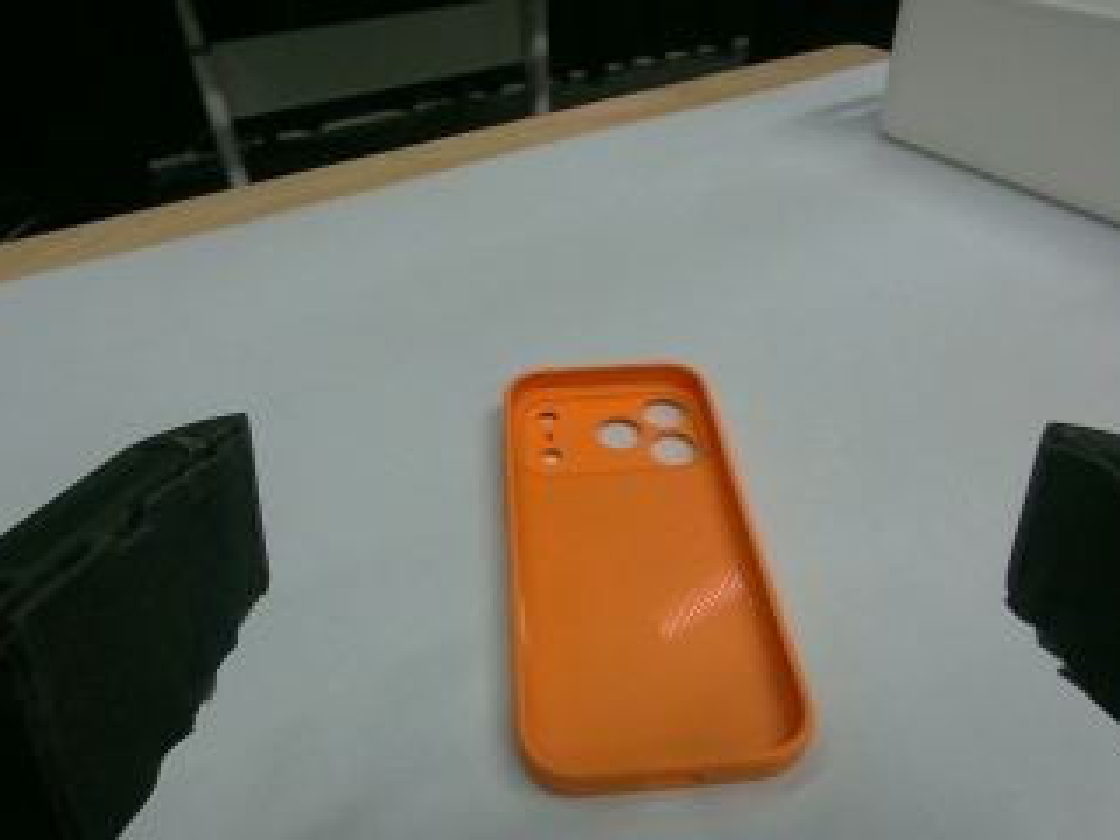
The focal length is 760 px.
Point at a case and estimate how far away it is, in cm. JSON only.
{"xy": [649, 561], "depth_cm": 23.7}
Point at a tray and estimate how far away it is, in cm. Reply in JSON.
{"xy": [1104, 124], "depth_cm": 38.2}
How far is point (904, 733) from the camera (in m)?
0.196
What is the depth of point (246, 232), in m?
0.409
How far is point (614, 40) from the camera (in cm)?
238.5
